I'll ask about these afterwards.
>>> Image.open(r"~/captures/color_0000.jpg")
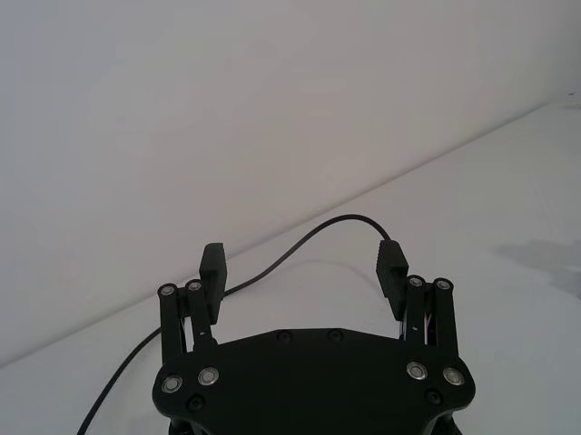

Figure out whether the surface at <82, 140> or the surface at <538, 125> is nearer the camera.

The surface at <82, 140>.

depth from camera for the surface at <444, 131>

57.1cm.

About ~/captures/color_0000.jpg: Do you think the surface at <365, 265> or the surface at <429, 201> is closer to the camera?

The surface at <365, 265>.

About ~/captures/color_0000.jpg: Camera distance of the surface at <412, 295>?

14.9cm.

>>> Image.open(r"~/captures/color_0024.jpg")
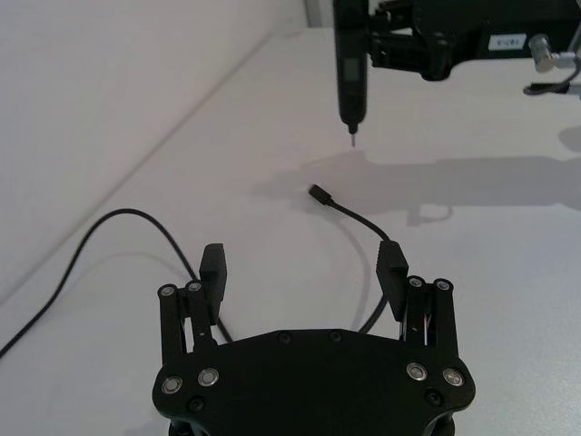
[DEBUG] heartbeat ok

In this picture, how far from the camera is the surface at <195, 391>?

10.4cm.

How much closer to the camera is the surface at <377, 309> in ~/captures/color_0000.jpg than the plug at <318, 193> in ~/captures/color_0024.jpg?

6.8cm.

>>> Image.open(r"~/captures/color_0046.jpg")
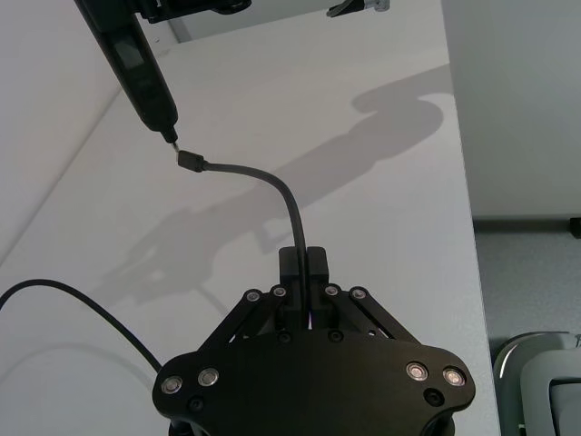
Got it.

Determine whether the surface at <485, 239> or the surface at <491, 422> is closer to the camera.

The surface at <491, 422>.

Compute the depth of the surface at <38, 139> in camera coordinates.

51.6cm.

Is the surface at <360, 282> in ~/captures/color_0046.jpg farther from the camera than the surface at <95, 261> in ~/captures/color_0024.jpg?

No.

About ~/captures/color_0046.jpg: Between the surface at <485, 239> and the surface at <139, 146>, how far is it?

106.3cm.

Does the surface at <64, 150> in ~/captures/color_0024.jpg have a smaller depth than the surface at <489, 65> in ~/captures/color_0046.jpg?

Yes.

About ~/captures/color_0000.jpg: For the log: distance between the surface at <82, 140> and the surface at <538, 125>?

72.7cm.

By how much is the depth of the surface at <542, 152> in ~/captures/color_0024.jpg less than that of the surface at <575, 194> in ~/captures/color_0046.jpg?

61.8cm.

